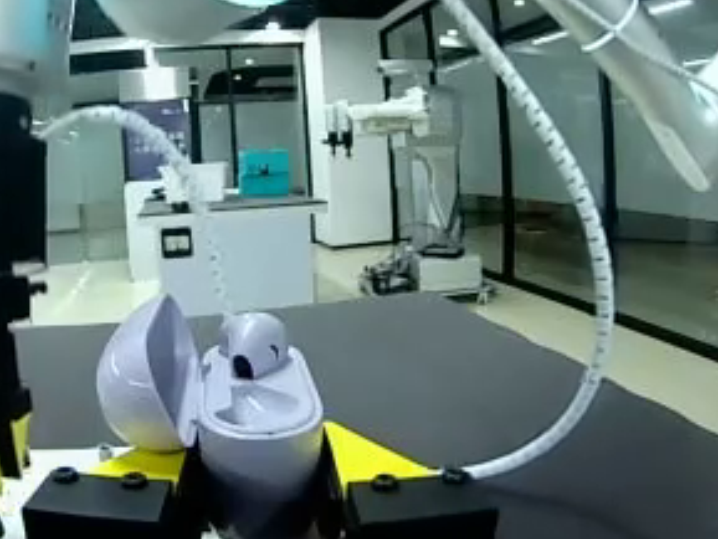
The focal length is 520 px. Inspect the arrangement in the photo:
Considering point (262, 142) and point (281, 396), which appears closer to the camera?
point (281, 396)

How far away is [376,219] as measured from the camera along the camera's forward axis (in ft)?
14.883

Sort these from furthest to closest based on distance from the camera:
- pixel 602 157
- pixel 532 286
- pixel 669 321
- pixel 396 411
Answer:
pixel 532 286 → pixel 602 157 → pixel 669 321 → pixel 396 411

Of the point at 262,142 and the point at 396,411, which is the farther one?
the point at 262,142

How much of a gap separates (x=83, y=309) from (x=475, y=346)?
117.63 inches

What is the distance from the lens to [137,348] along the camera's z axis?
10.0 cm

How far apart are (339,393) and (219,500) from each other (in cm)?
33.8

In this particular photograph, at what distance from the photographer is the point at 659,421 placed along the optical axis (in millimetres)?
342

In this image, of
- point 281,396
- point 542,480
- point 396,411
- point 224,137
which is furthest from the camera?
point 224,137

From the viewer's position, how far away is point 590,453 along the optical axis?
12.43 inches

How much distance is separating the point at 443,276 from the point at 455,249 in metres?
0.221

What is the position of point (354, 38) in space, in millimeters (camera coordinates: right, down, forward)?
(2, -2057, 4375)

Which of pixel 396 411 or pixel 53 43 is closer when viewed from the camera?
pixel 53 43

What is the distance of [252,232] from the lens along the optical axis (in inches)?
95.50

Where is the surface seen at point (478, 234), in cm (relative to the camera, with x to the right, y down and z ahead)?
(86.6, -24.1, 371.9)

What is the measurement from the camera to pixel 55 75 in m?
0.192

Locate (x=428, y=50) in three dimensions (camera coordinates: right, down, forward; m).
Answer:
(0.604, -1.738, 3.945)

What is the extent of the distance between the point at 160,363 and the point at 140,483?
2.8 cm

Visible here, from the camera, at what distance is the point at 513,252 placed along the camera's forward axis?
335.4cm

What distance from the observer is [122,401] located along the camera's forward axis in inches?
3.81

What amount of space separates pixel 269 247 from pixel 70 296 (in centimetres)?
174.6

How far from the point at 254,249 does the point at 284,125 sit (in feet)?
7.814

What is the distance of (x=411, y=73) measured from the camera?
3550mm
